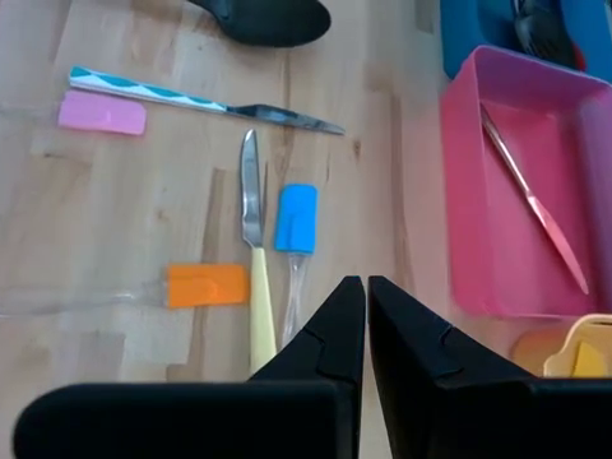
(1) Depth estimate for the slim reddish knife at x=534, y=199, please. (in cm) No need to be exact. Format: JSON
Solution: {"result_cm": 42}
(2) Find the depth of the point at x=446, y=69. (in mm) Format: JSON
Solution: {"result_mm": 442}
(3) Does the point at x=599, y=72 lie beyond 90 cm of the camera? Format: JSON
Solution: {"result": false}
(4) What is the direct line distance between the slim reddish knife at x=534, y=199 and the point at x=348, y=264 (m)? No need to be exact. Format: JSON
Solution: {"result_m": 0.22}
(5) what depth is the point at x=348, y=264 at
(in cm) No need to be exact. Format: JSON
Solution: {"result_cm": 35}
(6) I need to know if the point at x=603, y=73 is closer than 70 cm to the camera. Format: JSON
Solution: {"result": true}
